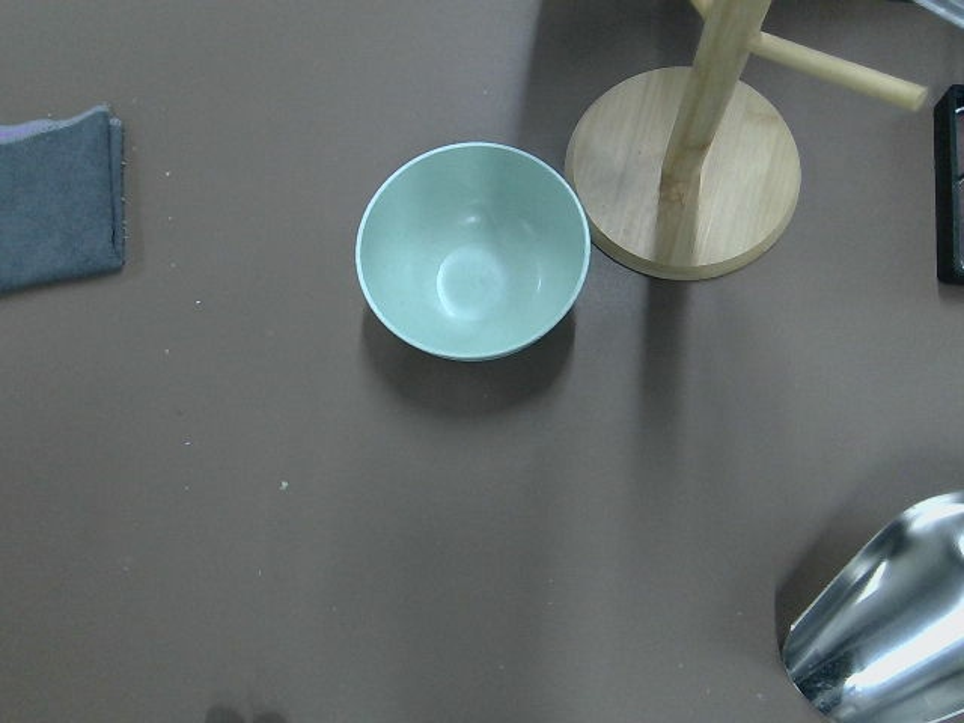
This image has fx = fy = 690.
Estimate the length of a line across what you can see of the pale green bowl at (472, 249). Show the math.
Real size ~ 13.3 cm
Edge pixels: (354, 251), (591, 251)
Size in the image = 591 - 354 = 237 px
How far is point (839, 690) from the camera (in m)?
0.361
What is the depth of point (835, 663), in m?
0.363
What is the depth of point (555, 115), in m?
0.478
